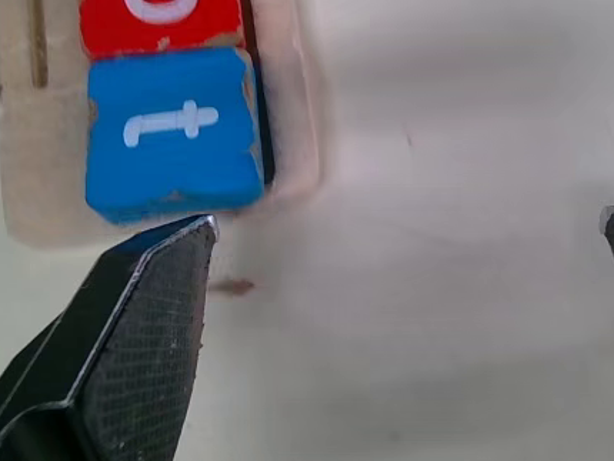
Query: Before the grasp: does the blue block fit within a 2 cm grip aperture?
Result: nope
